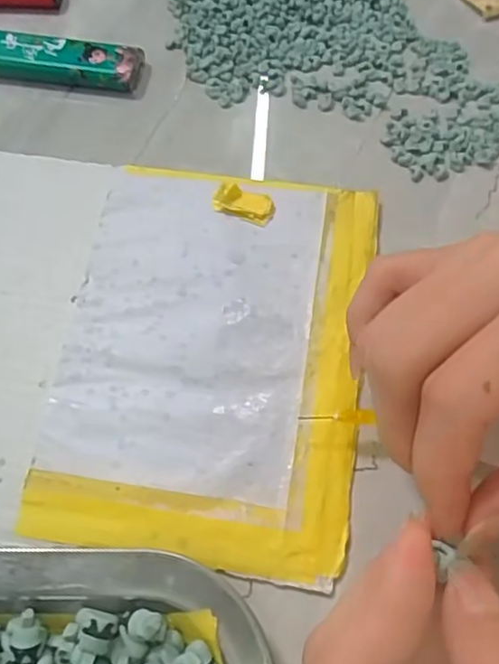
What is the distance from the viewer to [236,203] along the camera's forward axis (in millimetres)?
256

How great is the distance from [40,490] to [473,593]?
0.14 meters

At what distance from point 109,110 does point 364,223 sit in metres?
0.13

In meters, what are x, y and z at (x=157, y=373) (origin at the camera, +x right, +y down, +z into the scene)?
(-0.033, 0.015, 0.227)

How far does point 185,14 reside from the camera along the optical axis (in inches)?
12.11

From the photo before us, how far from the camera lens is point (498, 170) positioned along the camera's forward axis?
0.893 ft

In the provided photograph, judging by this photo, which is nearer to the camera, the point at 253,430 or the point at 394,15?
the point at 253,430

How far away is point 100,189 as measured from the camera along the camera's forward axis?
26.3 centimetres

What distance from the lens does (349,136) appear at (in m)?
0.28

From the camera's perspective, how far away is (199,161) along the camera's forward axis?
10.76 inches

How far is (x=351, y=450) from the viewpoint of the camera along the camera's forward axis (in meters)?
0.22

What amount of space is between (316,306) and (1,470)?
126 mm

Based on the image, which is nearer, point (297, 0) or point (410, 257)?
point (410, 257)

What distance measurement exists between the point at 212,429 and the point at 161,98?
0.16 meters

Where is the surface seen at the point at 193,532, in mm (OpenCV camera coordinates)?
(-18, 65, 206)

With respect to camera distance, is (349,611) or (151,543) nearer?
(349,611)

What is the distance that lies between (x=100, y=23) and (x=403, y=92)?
155 millimetres

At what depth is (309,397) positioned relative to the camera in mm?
224

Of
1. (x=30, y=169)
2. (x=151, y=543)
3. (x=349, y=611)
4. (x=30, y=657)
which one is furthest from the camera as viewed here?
(x=30, y=169)

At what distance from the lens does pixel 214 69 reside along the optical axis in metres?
0.29

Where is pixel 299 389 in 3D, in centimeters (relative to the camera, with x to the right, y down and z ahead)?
(1.8, 2.1, 22.6)

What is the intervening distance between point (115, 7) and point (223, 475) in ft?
0.80

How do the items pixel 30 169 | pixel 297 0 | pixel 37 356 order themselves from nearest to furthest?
pixel 37 356, pixel 30 169, pixel 297 0
